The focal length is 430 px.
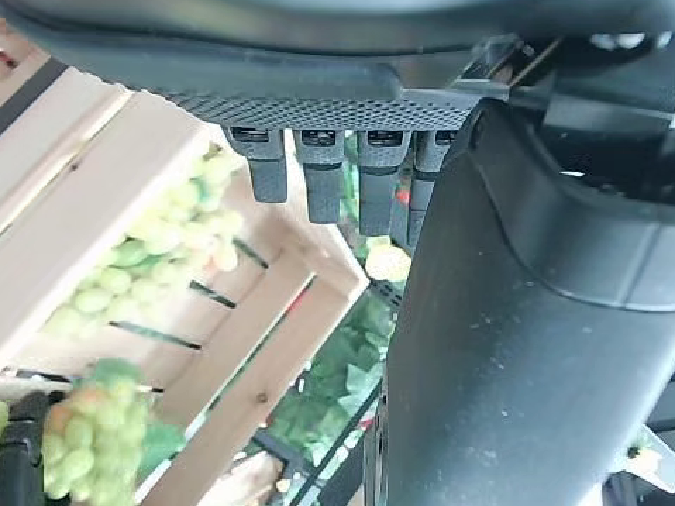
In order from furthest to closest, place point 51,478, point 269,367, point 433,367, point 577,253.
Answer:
1. point 269,367
2. point 51,478
3. point 433,367
4. point 577,253

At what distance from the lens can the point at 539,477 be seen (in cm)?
7.0

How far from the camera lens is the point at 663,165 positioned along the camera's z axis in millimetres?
55

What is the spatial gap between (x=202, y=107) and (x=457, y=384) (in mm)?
67

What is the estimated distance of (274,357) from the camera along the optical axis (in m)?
0.55

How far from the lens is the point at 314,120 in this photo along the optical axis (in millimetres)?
96

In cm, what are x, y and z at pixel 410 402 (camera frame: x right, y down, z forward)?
(1.4, 2.8, 7.9)

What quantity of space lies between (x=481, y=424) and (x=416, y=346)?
0.64 inches

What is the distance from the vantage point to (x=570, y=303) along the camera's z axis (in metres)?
0.05

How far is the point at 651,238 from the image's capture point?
0.05m

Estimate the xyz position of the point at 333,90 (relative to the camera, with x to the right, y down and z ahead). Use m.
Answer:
(-0.001, -0.023, 0.061)

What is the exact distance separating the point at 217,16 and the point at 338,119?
4.8 centimetres

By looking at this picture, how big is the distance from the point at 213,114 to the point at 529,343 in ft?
0.23

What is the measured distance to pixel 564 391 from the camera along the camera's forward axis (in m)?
0.06

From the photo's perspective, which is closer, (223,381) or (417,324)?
(417,324)

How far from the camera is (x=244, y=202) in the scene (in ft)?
1.68

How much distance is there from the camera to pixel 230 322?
1.934ft

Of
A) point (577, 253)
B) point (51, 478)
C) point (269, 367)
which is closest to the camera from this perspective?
point (577, 253)

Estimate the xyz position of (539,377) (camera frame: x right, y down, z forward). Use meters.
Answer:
(0.029, 0.018, 0.060)

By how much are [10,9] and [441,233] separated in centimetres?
6.3

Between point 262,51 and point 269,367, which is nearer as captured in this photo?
point 262,51

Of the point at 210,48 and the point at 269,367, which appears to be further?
the point at 269,367
